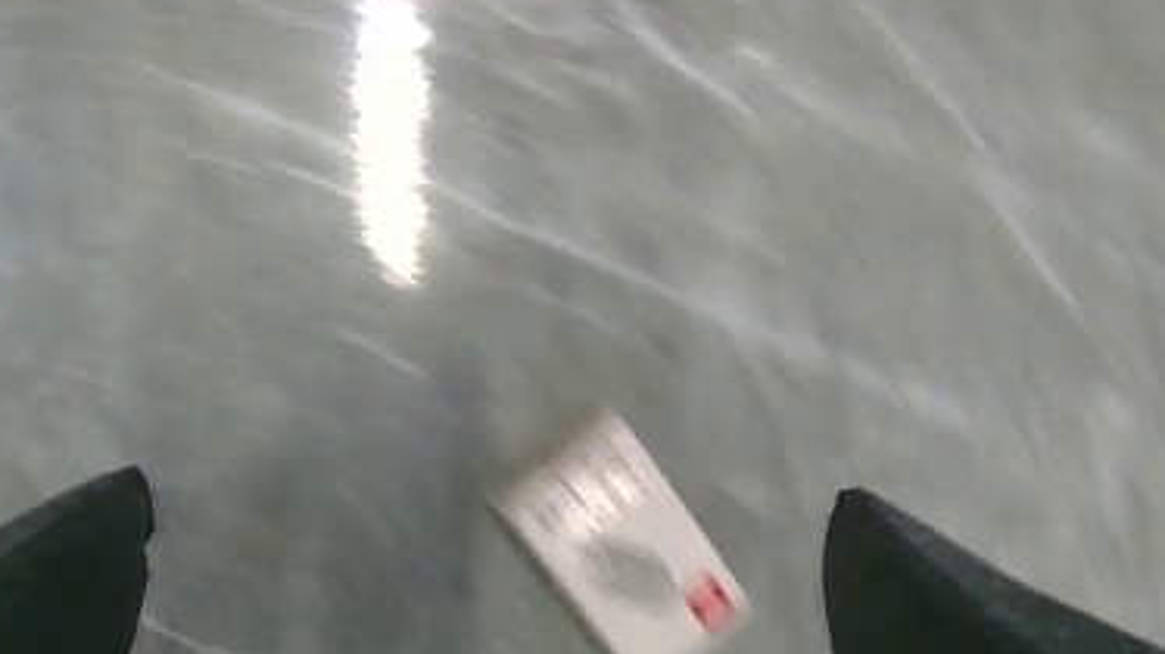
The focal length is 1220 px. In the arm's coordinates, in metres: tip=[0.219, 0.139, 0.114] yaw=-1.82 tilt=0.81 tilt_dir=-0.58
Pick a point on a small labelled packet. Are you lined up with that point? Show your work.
Small labelled packet: pixel (602, 515)
Spot straight below the gripper: (339, 388)
Error right in the picture: about 0.052 m
Error up in the picture: about -0.026 m
Picture right, in the arm's axes = (cos(yaw), sin(yaw)) = (cos(-1.82), sin(-1.82)) = (-0.247, -0.969)
Picture up, in the arm's axes = (-sin(yaw), cos(yaw)) = (0.969, -0.247)
Move = error right * picture right + error up * picture up = 0.052 * (-0.247, -0.969) + (-0.026) * (0.969, -0.247) = (-0.038, -0.044) m
New position = tip + move = (0.219, 0.139) + (-0.038, -0.044) = (0.181, 0.095) m
Length of the move = sqrt((-0.038)^2 + (-0.044)^2) = 0.058 m
Lined up (within 0.02 m)? 0.058 >= 0.02, so no
